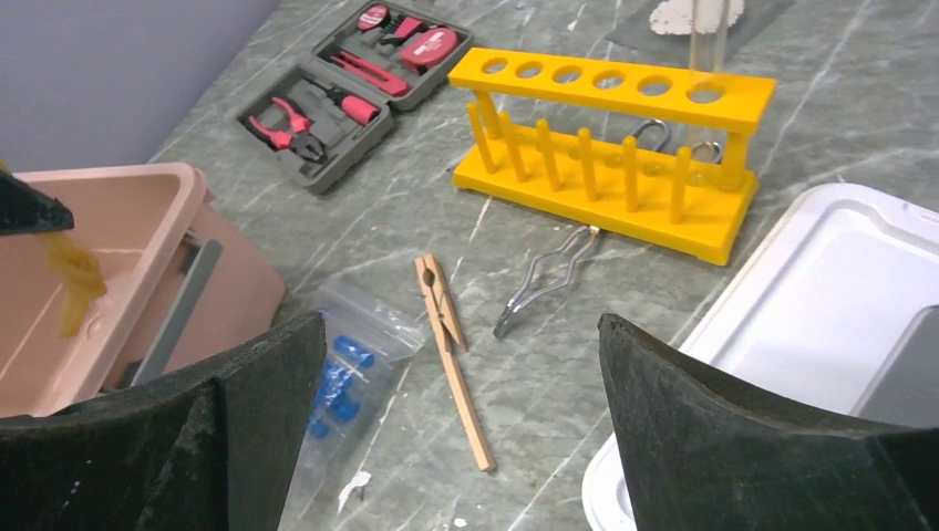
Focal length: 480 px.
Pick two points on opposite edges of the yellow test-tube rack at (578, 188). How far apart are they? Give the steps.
Real size ≈ 11.5 cm
Edges: (594, 225), (614, 62)
Size in the image = √((614 − 594)² + (225 − 62)²) = 164 px
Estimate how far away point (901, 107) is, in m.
0.358
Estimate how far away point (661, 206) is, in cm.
34.7
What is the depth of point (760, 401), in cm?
8.0
